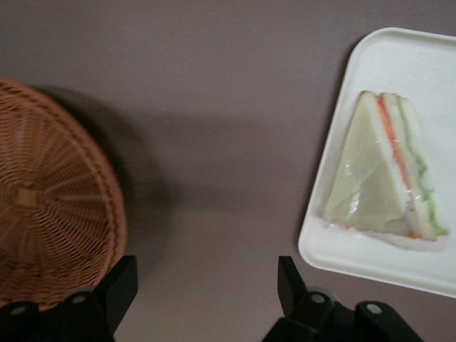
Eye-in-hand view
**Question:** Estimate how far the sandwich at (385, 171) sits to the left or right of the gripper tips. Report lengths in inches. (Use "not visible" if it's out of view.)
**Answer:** My estimate is 6.2 in right.

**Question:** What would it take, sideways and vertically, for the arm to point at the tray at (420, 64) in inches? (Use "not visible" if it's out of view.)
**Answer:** Slide 8.0 in right and 5.6 in up.

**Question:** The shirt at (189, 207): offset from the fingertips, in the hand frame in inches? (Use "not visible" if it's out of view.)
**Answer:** not visible

